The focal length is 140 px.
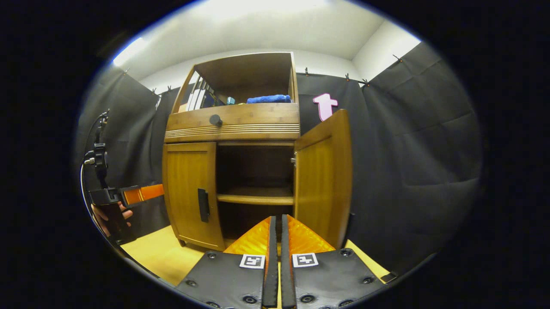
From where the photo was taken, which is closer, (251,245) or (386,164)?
(251,245)

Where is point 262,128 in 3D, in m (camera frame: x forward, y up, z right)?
(0.441, 0.111, -0.044)

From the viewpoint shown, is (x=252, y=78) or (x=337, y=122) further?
(x=252, y=78)

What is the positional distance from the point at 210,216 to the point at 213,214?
0.020 meters

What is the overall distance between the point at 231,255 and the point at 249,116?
45.3 cm

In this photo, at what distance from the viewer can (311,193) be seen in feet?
0.983

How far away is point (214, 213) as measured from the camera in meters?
0.422

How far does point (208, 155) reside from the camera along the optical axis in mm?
432

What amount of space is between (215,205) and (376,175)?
3.421ft

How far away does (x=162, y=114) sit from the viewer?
82.6cm

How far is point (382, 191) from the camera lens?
29.73 inches

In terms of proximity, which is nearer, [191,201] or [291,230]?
[291,230]

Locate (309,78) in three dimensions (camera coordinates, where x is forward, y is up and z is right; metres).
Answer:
(0.938, 0.747, 0.278)

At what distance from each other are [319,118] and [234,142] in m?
0.669

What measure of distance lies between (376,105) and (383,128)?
24.6 cm

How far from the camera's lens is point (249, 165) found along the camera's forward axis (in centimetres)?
79.6

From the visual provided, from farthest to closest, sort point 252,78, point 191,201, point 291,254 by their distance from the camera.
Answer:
point 252,78
point 191,201
point 291,254

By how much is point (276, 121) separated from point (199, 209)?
0.431 meters

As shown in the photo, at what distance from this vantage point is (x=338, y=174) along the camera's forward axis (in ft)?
0.589

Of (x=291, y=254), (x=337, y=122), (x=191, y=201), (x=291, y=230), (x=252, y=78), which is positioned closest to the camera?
(x=291, y=254)

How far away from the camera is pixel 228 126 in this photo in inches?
17.35

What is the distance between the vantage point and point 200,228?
1.366 feet

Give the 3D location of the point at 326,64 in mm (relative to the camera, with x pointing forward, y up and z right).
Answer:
(1189, 1253, 600)
